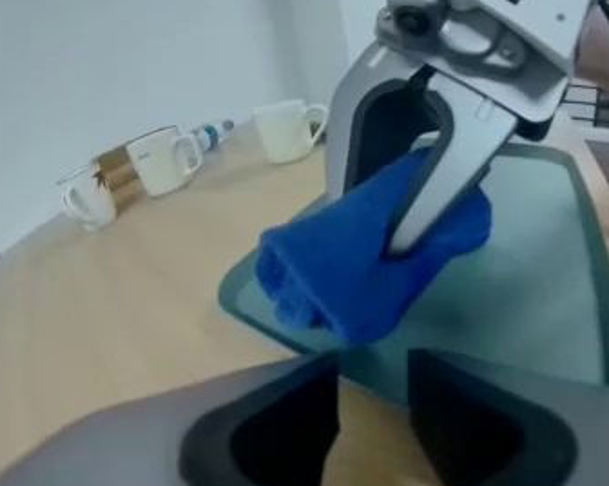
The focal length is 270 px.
estimated 3D distance, the spot at (x=528, y=340) to the spot at (x=508, y=301) = 2.8 centimetres
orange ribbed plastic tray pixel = not in this picture
nearest to cam (the spot at (x=289, y=8)|the spot at (x=432, y=169)) = the spot at (x=432, y=169)
distance camera to the tray located at (x=551, y=249) = 14.7 centimetres
